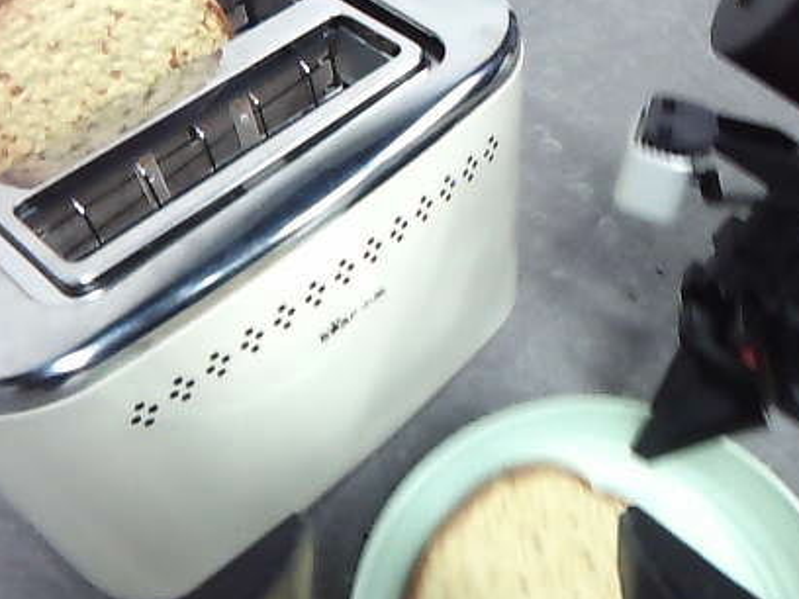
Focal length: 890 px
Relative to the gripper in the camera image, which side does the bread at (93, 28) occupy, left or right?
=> left
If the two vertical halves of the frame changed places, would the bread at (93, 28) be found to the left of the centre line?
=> no
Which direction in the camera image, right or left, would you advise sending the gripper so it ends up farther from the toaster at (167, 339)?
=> right
